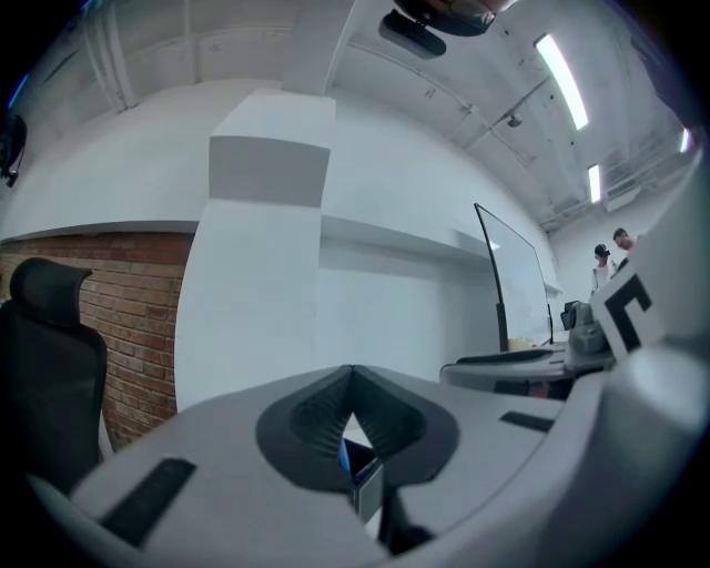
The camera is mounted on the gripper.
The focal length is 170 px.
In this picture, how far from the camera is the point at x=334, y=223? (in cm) 64.4 cm.
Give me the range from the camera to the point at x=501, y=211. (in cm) 143.0 cm.
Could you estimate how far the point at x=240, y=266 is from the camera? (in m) 0.423 m.
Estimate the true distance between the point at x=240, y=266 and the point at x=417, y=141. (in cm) 157.9 cm.
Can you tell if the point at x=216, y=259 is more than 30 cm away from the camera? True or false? True.
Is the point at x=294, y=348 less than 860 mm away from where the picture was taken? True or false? True.
